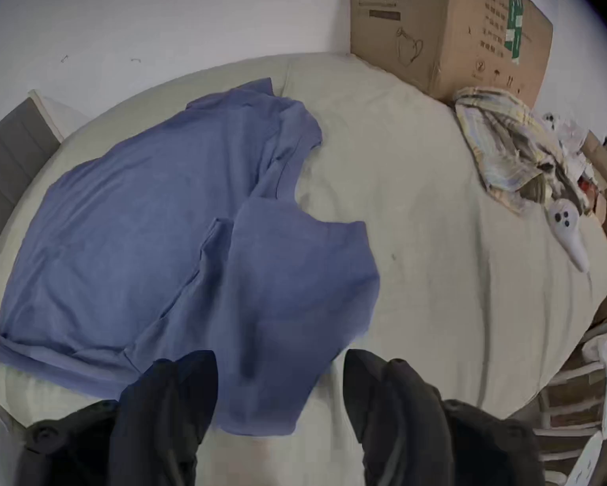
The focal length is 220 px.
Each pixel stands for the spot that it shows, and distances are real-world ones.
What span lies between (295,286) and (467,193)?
0.822 feet

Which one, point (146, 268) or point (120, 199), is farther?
point (120, 199)

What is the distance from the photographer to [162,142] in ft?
1.038

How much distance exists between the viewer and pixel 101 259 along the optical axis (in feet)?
0.617

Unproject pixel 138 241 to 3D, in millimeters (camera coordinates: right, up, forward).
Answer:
(-176, 5, 198)

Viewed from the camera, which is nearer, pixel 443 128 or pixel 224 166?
pixel 224 166

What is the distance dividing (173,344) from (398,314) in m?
0.198

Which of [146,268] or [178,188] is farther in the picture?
[178,188]

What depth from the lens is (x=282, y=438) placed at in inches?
4.41

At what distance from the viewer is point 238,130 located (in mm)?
294

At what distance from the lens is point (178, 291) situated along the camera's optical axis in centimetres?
19.6

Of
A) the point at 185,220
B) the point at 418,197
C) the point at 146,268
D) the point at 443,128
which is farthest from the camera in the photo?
the point at 443,128

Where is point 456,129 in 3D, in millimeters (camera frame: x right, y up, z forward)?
(309, 228, 349)

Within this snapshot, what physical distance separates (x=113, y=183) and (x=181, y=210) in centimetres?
19.1

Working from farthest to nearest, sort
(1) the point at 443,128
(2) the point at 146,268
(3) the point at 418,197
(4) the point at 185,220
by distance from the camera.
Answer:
(1) the point at 443,128 → (3) the point at 418,197 → (4) the point at 185,220 → (2) the point at 146,268

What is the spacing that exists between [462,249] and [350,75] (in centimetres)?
55.6

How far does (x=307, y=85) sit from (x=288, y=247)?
43.8cm

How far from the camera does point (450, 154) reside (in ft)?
0.955

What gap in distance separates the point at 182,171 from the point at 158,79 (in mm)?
887

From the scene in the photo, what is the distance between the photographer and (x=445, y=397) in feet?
0.399

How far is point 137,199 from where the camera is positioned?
0.235 m

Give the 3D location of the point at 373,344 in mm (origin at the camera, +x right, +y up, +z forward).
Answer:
(53, -73, 149)

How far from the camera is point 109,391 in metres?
0.140
